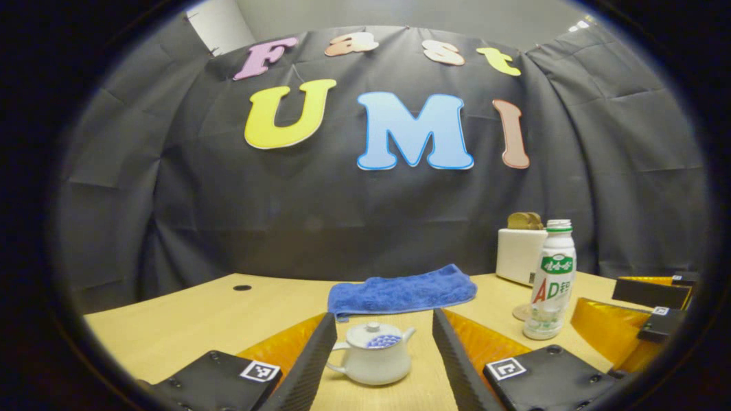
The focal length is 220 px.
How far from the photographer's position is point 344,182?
26.43 inches

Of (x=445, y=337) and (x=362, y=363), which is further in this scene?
(x=362, y=363)

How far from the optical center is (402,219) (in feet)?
2.14

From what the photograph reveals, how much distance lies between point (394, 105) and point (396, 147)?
191mm

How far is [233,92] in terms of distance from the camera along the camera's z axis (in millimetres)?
741

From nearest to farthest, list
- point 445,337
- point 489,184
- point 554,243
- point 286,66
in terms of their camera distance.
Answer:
point 445,337 → point 554,243 → point 489,184 → point 286,66

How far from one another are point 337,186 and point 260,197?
27.3 centimetres

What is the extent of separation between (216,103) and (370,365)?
1189mm

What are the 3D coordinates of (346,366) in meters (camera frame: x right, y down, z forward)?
(-0.027, 0.217, 0.191)

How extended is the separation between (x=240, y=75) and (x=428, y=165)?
1.03 meters

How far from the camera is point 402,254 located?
0.65 m

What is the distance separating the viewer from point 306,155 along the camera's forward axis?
2.246 ft

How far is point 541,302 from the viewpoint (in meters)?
0.20

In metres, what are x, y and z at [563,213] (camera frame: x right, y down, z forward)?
(0.781, 0.019, 0.589)

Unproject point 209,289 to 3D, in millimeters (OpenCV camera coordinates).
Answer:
(-502, 289, 502)

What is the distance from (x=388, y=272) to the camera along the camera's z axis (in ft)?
2.14

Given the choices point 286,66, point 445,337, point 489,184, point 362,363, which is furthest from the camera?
point 286,66

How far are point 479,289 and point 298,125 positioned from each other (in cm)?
82.3

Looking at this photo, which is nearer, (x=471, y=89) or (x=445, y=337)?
(x=445, y=337)

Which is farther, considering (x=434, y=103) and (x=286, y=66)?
(x=286, y=66)

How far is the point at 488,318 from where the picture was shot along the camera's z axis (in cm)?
31.8

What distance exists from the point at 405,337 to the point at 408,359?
0.04m

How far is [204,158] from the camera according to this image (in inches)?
27.52
